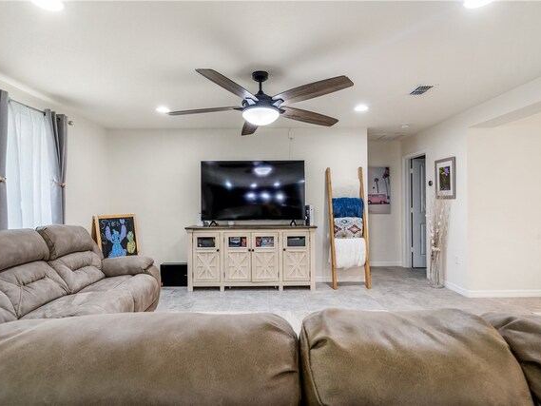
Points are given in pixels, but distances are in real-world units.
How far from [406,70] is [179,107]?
2.53 meters

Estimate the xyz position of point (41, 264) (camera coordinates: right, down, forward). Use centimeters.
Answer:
(-194, 52, 231)

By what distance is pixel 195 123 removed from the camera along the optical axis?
4.11m

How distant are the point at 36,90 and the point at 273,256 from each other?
3.40m

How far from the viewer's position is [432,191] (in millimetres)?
4512

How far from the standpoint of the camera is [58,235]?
101 inches

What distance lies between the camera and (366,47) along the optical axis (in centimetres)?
213

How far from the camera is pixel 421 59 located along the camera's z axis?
2.32 metres

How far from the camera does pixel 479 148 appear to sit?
12.1ft

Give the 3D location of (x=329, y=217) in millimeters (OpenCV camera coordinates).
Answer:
(935, 227, 4449)

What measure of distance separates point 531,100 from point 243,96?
2849 mm

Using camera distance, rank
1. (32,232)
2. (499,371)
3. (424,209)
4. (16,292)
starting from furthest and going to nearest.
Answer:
(424,209)
(32,232)
(16,292)
(499,371)

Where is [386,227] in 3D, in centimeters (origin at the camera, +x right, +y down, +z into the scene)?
(225, 48, 546)

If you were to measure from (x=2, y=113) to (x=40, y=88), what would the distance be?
22.2 inches

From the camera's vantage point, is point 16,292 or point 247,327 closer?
point 247,327

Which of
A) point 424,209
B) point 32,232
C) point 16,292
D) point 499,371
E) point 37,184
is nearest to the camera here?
point 499,371

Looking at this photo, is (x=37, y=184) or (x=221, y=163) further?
(x=221, y=163)

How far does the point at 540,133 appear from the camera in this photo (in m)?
3.71

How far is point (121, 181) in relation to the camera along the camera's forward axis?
4488 millimetres

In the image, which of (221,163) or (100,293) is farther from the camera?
(221,163)

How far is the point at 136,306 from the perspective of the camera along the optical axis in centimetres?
240

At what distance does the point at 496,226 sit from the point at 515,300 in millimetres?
942

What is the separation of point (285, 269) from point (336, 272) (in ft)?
2.62
